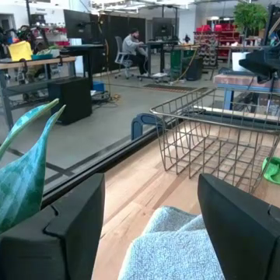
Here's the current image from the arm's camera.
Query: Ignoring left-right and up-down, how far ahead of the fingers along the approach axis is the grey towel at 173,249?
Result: Approx. 9.6 cm.
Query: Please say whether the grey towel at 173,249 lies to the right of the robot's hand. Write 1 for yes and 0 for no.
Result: 1
